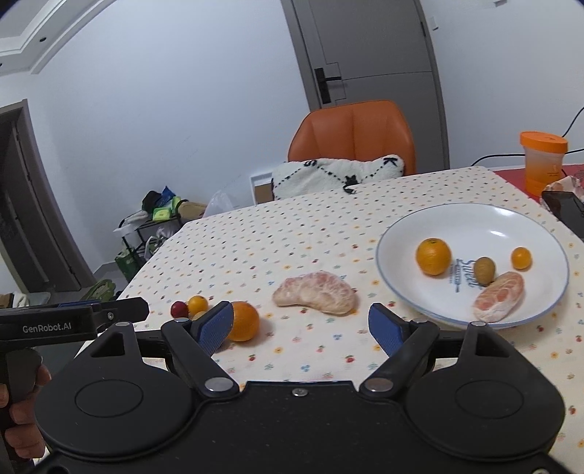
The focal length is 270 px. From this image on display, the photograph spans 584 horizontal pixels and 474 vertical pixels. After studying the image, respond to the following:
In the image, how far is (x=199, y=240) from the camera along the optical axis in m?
0.51

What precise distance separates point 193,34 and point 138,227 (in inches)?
57.85

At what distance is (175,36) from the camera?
1327mm

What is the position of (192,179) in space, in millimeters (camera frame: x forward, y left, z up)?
(1839, 777, 448)

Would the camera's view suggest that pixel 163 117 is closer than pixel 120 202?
Yes

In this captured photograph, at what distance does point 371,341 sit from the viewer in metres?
0.22

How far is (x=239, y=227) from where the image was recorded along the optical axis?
51.0 cm

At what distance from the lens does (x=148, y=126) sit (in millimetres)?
1652

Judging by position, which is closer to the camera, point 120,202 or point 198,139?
point 198,139

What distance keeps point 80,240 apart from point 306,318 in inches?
118.96

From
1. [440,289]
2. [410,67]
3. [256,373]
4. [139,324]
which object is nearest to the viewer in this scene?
[256,373]

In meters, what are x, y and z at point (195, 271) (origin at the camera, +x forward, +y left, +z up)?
(0.402, 0.162, -0.048)

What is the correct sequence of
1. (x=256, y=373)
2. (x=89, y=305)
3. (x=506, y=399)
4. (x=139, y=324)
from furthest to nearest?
(x=139, y=324) > (x=256, y=373) > (x=89, y=305) > (x=506, y=399)

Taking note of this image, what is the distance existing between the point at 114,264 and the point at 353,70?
2700 millimetres

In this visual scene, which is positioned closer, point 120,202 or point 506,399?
point 506,399

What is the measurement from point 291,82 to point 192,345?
5.754 feet

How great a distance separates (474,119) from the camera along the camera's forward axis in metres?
1.14

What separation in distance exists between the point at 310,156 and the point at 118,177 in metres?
1.78

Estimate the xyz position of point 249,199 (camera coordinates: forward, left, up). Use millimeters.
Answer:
(1873, 354, 291)

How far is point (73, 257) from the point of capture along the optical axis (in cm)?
199.7

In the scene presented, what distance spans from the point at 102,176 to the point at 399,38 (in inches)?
98.34

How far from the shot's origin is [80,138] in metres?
1.67

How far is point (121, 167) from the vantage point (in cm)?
180.8
